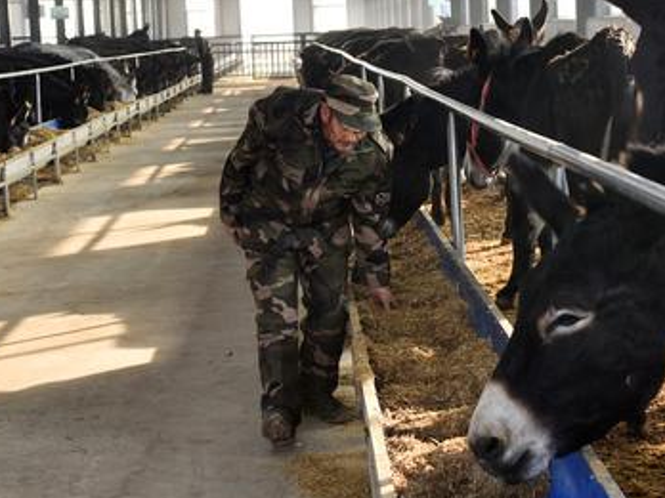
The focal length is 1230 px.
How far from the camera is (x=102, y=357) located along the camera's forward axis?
282 inches

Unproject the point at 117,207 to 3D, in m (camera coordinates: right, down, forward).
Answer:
(-2.33, -0.46, 13.42)

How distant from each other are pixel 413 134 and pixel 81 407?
373 cm

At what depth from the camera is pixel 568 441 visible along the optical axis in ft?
11.0

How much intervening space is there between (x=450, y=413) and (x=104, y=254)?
19.9ft

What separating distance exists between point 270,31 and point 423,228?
232ft

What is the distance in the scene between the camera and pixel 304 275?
5.82 meters

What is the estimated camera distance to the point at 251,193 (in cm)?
569

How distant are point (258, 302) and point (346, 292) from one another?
1.48ft

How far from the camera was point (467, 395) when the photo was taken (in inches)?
204

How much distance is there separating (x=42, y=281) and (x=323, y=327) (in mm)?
4211

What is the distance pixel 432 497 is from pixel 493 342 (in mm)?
1314

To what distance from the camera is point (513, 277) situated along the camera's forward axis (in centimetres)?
759

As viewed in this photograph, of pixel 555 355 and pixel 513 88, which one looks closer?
pixel 555 355

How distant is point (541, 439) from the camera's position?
3.29 m

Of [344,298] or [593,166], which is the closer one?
[593,166]

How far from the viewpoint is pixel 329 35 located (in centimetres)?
2715

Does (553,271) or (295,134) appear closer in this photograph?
(553,271)

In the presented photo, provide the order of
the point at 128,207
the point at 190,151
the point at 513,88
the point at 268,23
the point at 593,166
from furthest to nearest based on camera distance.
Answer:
the point at 268,23 > the point at 190,151 > the point at 128,207 > the point at 513,88 > the point at 593,166

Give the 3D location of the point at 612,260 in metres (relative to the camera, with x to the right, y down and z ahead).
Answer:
(0.74, 0.03, 3.25)

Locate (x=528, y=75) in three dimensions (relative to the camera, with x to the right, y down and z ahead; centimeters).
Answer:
(127, -112, 797)

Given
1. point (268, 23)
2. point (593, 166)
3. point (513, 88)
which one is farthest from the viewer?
point (268, 23)

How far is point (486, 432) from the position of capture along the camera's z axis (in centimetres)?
328
